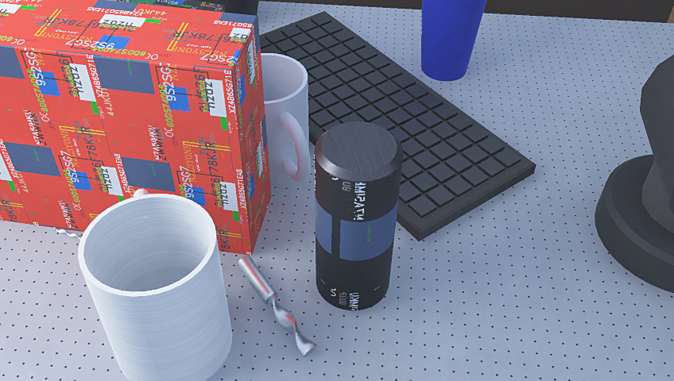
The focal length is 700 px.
| depth reading for the can @ column 355, row 213 | 0.416 metres |
| depth reading for the keyboard @ column 408, row 107 | 0.628 metres |
| depth reading for the spot at column 451, row 33 | 0.642 metres |
| depth reading for the mug @ column 155, row 259 | 0.463 metres |
| depth reading for the spot at column 407, row 100 | 0.636 metres |
| depth reading for the spot at column 141, row 203 | 0.426 metres |
